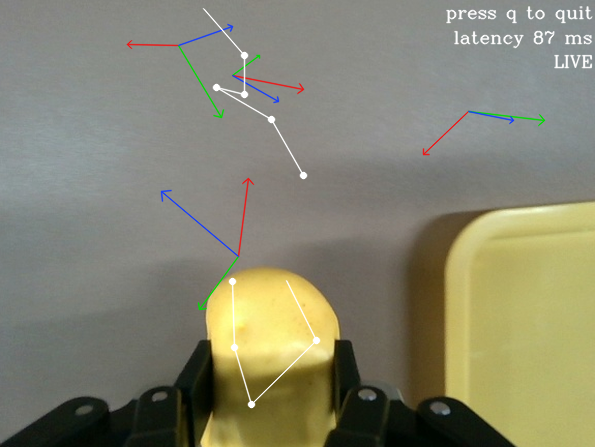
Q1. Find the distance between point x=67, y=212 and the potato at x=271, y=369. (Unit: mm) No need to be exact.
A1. Around 171 mm

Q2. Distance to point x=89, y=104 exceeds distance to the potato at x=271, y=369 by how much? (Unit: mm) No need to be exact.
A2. Around 96 mm

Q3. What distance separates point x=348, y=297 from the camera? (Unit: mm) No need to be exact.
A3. Around 257 mm

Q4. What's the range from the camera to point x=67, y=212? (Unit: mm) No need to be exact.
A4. Around 234 mm

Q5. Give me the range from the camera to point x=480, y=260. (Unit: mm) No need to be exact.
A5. Around 263 mm

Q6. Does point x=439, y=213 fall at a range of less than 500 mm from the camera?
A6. Yes

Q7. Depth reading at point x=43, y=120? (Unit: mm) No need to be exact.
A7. Around 226 mm

